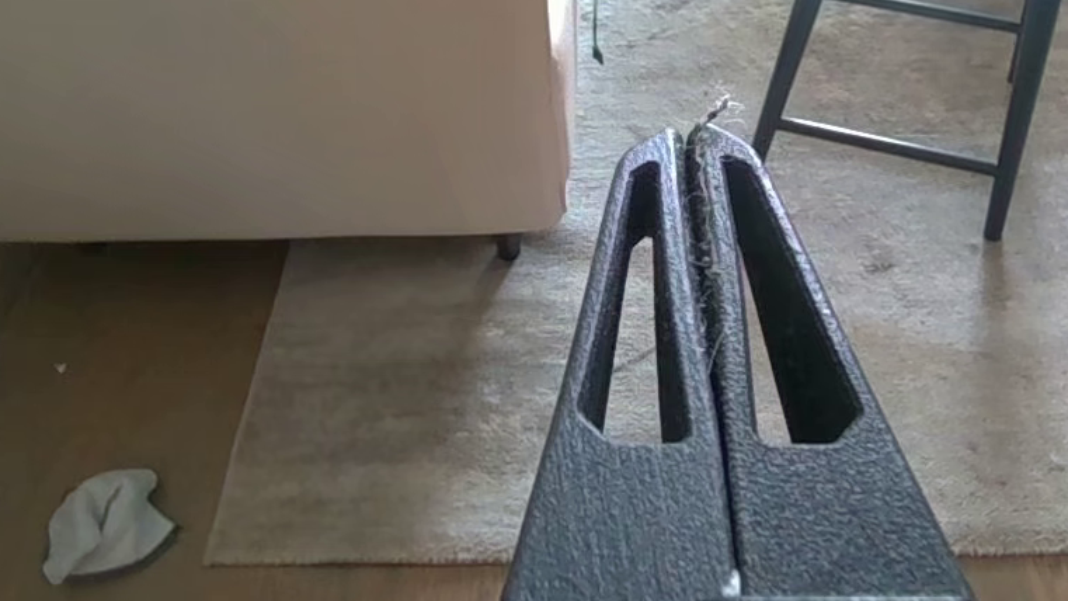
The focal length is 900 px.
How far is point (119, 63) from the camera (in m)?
0.974
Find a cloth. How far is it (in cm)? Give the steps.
Location: (105, 523)
Opposite edges: (88, 477), (115, 572)
Size in pixels = sqrt((115 - 88)^2 + (572 - 477)^2) = 99 px
Real size ≈ 11.9 cm
Distance = focal length * real size / size in pixels = 900 * 11.9 / 99 = 108.2 cm
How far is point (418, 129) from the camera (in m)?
1.058
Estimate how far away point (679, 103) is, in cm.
154.7
